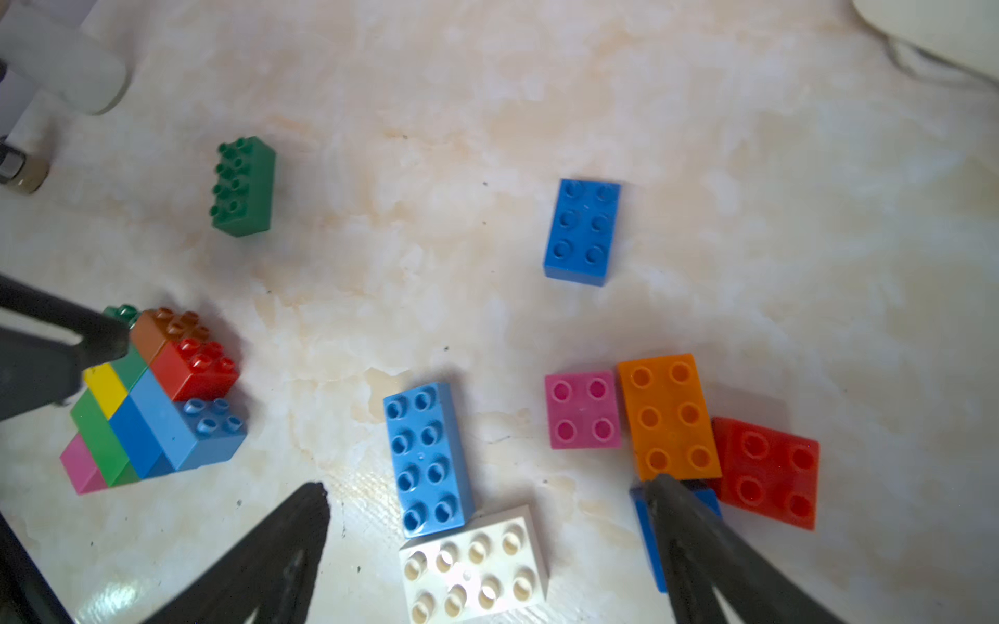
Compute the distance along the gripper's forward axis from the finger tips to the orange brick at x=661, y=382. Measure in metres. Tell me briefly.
About 0.069 m, forward only.

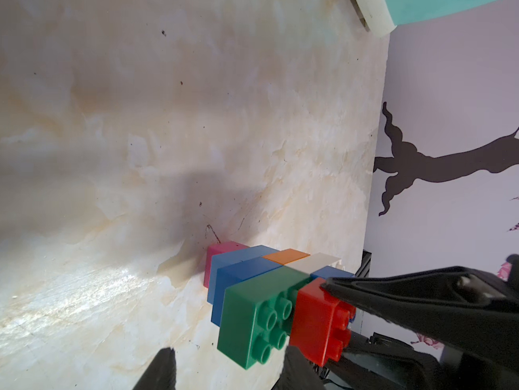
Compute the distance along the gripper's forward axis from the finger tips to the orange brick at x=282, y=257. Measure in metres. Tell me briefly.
About 0.094 m, forward only.

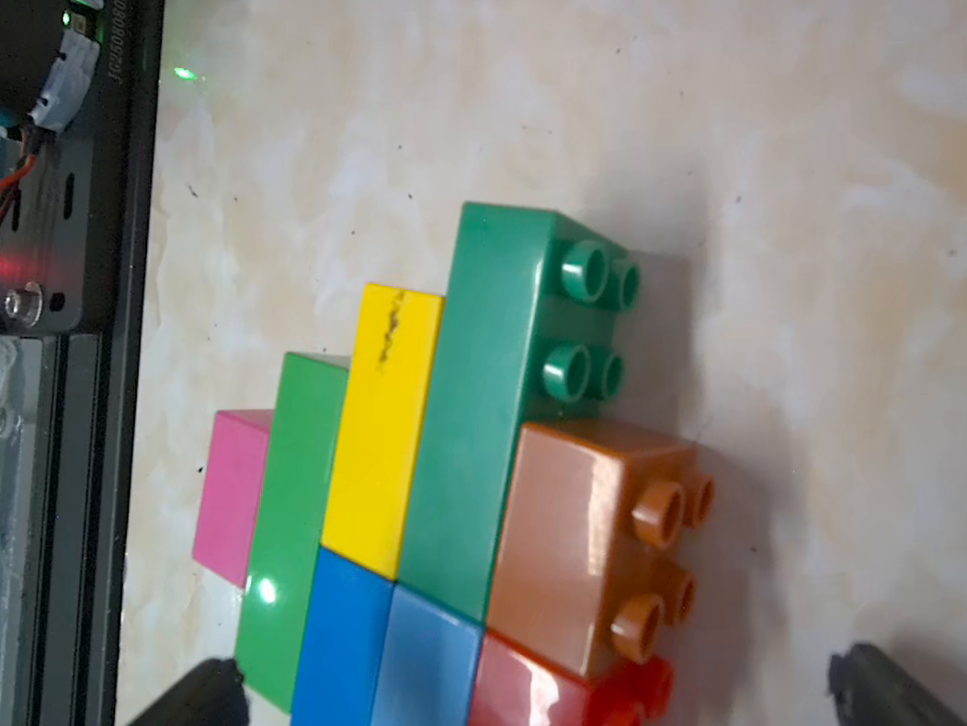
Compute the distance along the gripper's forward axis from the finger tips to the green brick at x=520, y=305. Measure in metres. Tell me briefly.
About 0.027 m, forward only.

